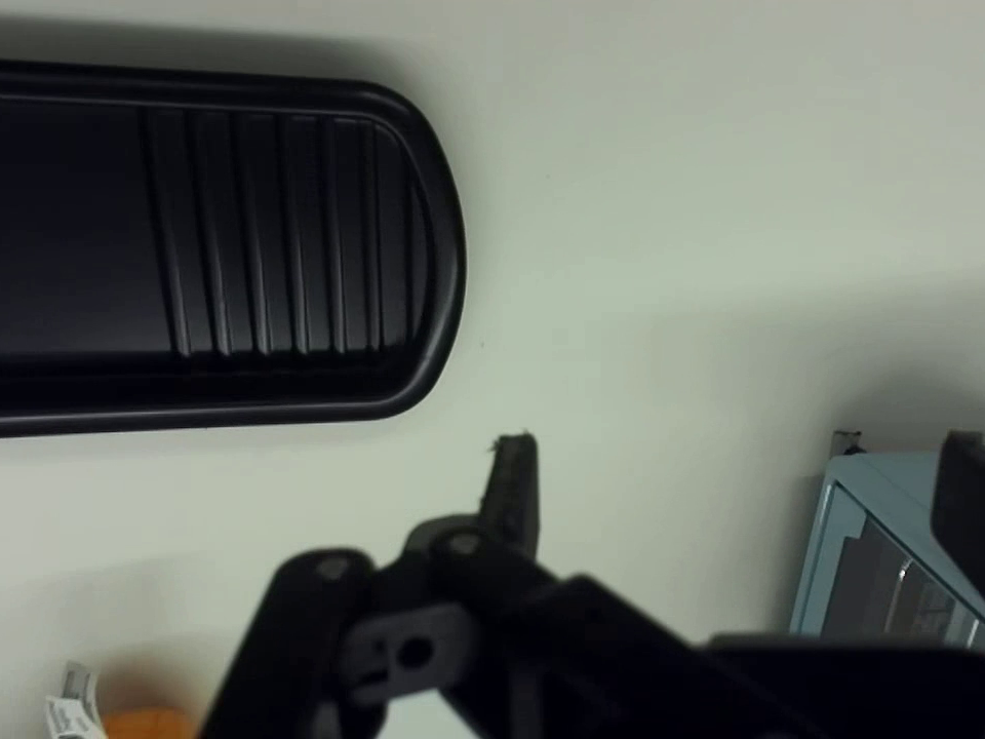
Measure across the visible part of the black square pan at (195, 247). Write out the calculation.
Real size ≈ 15.3 cm
Edges: (197, 73), (197, 427)
Size in pixels = 427 - 73 = 354 px
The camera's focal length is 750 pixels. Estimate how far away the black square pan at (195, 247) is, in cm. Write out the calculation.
Distance = focal length * real size / size in pixels = 750 * 15.3 / 354 = 32.4 cm
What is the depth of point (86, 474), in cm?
36.7
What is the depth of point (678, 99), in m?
0.37
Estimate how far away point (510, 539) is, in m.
0.12
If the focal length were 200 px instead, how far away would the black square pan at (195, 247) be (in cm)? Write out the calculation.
Distance = focal length * real size / size in pixels = 200 * 15.3 / 354 = 8.6 cm
